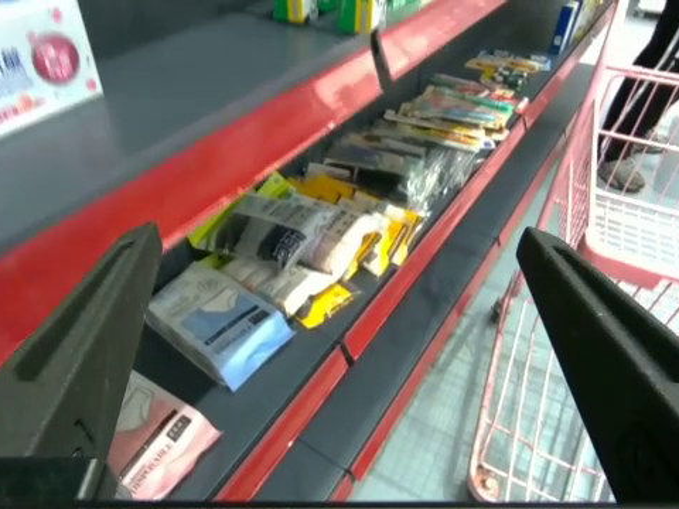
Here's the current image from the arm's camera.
What is the distance between the camera and point x=610, y=431? No need to be exact. Use a full sentence.
From where the picture was taken, point x=610, y=431 is about 98 mm away.
At which pixel can you see a red-edged shelf, and how far away, in mm?
x=210, y=85, 308 mm
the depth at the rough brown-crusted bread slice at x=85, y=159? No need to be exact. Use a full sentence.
I can't answer that: there isn't a rough brown-crusted bread slice in the photo.
